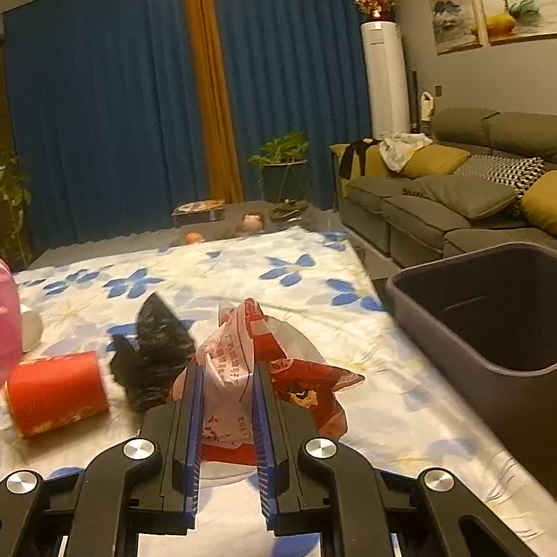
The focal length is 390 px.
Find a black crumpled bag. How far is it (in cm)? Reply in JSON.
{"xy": [154, 349], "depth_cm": 29.6}
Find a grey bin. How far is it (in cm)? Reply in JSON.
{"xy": [522, 312], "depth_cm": 38.3}
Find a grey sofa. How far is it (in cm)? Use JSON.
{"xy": [528, 135], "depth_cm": 147.5}
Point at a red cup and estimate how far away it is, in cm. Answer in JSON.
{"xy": [58, 393], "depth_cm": 27.3}
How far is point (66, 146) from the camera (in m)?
3.030
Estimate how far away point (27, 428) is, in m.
0.257
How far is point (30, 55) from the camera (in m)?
2.685
